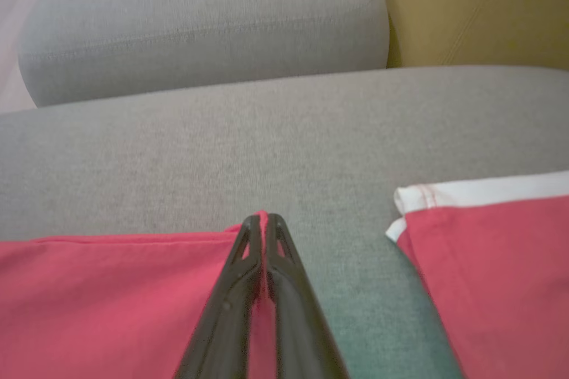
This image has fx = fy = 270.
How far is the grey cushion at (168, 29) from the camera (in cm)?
37.5
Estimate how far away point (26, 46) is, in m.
0.368
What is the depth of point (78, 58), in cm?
35.9
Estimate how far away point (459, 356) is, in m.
0.105
